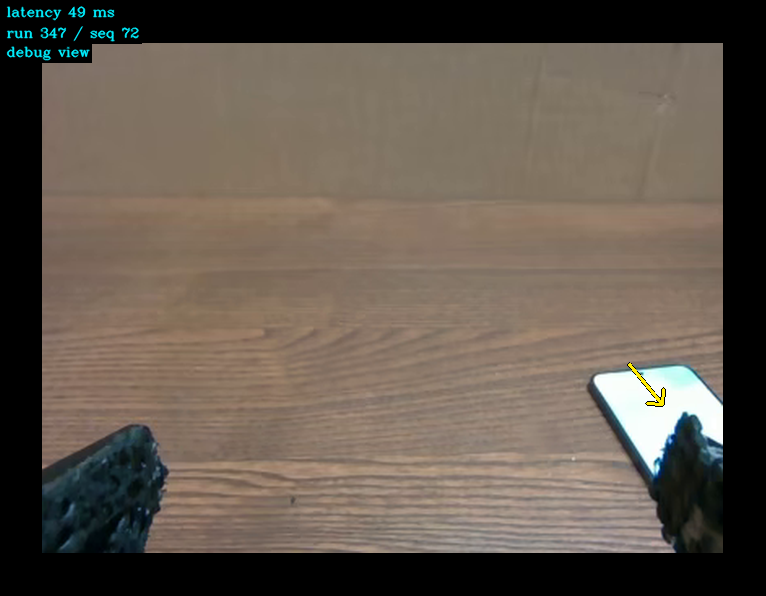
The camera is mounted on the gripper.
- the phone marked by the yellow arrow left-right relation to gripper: right
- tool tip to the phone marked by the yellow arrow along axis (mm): 191
